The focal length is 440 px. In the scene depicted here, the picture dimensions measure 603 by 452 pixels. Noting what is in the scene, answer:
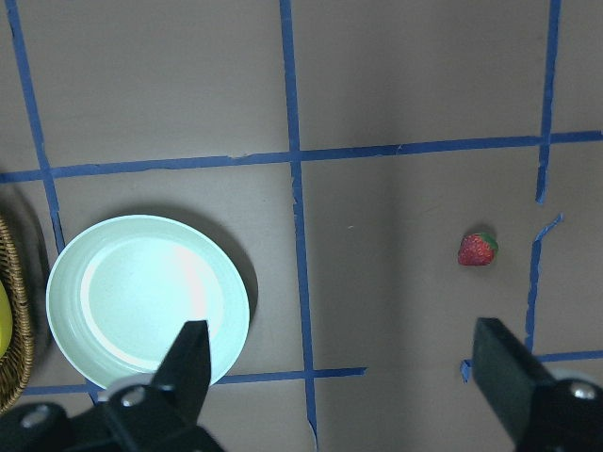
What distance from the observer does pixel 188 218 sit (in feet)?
1.410

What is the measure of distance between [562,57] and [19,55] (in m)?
0.488

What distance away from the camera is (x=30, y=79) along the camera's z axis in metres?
0.395

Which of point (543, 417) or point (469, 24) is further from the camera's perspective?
point (469, 24)

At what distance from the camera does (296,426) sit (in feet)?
1.618

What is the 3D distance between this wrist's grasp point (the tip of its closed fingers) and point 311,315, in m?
0.305

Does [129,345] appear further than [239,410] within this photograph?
No

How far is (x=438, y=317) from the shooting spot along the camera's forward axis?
1.516 ft

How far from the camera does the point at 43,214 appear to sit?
0.427m

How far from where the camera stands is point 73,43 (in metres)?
0.388

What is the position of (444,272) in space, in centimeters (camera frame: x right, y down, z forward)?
(13.8, 4.9, 44.9)

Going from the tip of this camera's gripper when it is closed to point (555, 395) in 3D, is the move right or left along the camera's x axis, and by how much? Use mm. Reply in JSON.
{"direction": "right", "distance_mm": 46}

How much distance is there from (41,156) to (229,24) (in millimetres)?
214

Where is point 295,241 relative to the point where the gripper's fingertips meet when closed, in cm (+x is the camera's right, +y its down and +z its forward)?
(-2.5, -2.2, 27.9)

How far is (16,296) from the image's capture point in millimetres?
411

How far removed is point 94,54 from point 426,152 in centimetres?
31.4

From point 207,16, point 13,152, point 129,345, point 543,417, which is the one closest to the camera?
point 543,417

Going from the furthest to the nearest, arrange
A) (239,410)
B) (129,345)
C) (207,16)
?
(239,410)
(129,345)
(207,16)

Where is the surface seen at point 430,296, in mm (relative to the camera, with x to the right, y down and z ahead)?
(125, 74, 456)

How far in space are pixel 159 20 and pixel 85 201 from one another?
0.182 meters

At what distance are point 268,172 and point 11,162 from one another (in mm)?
242

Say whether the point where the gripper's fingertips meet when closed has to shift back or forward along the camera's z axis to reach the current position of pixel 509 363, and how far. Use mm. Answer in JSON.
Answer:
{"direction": "back", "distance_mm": 41}

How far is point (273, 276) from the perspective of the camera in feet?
1.466

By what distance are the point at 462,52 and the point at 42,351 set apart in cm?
51.5

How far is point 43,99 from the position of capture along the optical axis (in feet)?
1.312

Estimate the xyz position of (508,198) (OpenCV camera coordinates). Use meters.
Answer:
(0.195, -0.026, 0.431)
